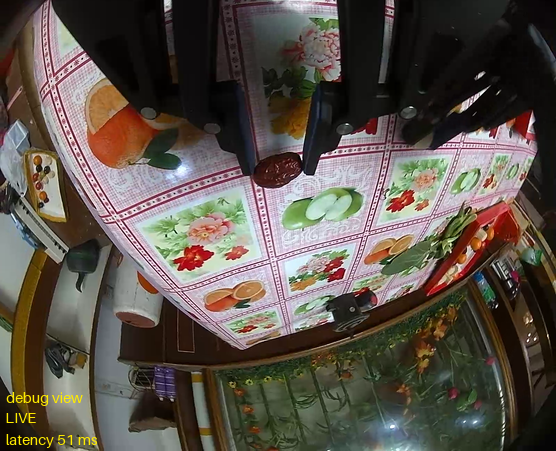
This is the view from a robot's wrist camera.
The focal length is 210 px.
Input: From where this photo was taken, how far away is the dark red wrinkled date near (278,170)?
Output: About 11.4 cm
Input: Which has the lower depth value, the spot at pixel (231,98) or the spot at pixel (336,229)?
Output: The spot at pixel (231,98)
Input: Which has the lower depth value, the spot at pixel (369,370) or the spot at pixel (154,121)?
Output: The spot at pixel (154,121)
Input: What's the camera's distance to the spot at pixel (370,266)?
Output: About 30.7 cm
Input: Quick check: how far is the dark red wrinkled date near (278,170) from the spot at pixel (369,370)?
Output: About 119.0 cm
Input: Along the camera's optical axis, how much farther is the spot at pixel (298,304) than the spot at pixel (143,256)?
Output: About 17.2 cm
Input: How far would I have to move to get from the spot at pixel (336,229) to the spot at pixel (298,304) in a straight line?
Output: About 17.5 cm
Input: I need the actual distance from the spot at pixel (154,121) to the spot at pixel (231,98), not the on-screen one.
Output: About 6.7 cm
